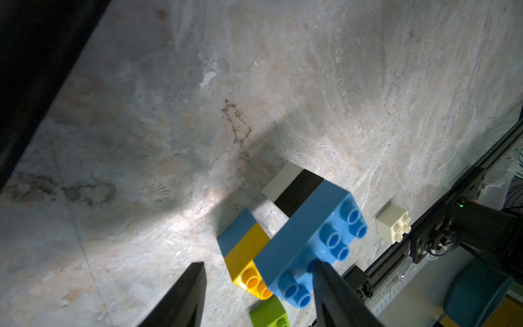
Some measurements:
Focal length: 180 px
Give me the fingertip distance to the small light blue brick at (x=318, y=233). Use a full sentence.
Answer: The gap between the jaw tips and the small light blue brick at (x=318, y=233) is about 3.6 cm.
